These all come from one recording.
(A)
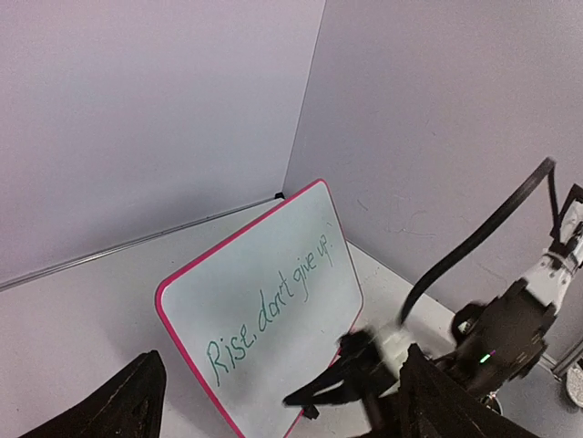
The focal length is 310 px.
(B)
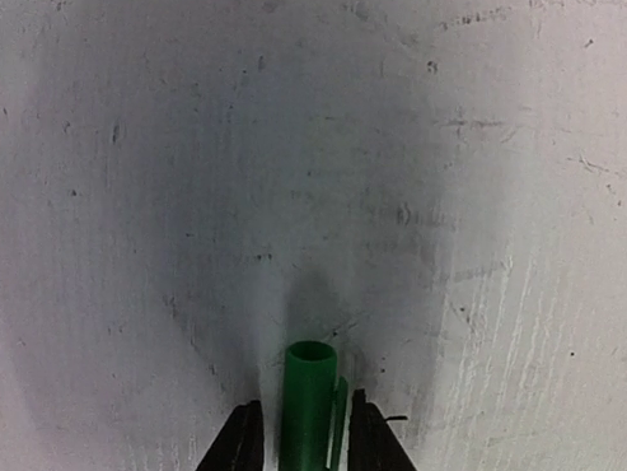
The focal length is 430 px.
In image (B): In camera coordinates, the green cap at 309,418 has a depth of 9.2 cm.
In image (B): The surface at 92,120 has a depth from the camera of 8.4 cm.
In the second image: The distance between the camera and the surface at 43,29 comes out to 7.8 cm.
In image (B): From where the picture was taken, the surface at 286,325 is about 9.8 cm away.
